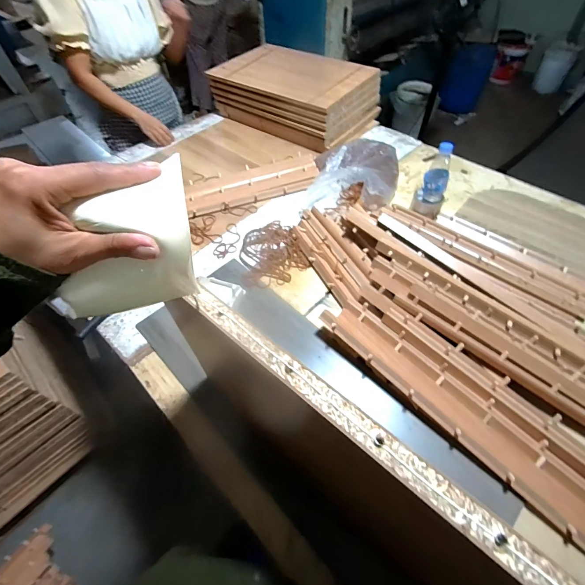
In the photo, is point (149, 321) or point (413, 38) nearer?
point (149, 321)

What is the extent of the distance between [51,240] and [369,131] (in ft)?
4.33

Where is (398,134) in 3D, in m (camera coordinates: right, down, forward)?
(0.426, -0.633, 1.266)

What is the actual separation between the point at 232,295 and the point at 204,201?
1.317ft

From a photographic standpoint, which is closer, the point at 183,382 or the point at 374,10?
the point at 183,382

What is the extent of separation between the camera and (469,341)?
64.4cm

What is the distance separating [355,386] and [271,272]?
0.35 meters

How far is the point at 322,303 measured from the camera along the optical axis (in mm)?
778

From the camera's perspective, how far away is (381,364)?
620 mm

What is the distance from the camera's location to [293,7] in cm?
179.6

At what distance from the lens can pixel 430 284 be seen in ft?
2.31

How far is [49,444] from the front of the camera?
3.671 feet

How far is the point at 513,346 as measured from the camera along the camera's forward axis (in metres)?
0.62

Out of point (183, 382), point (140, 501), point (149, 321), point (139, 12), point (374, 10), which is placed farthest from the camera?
point (374, 10)

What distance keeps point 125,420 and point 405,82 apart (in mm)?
2713

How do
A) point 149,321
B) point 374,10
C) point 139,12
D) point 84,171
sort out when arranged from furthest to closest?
point 374,10
point 139,12
point 149,321
point 84,171

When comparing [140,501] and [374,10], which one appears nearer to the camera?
[140,501]

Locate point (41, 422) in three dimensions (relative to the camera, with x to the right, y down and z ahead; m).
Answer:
(-0.797, 0.411, 1.039)

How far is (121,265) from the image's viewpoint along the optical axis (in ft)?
0.76

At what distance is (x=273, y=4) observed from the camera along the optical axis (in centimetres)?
183.1

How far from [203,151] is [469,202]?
97.5 cm

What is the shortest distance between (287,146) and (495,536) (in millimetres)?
1293

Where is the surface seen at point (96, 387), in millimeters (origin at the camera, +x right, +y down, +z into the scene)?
(-829, 402, 1381)
